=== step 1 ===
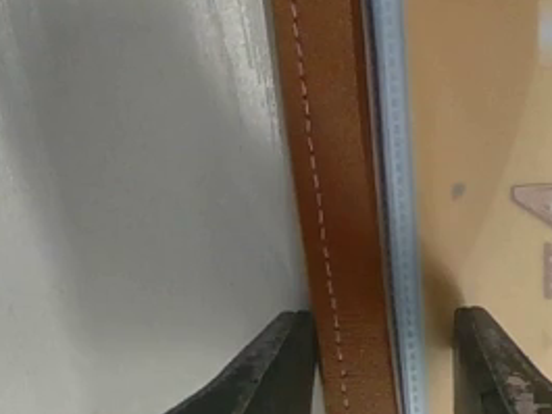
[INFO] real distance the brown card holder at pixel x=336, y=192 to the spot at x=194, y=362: 3.5 cm
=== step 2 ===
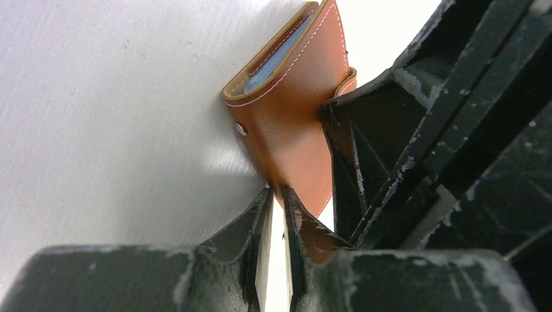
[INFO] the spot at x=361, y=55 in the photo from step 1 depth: 13.4 cm
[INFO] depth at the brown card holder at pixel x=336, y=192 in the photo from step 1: 14.0 cm
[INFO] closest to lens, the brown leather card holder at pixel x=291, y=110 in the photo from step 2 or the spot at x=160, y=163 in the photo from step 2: the spot at x=160, y=163 in the photo from step 2
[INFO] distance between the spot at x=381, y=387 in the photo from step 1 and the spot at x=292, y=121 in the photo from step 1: 4.8 cm
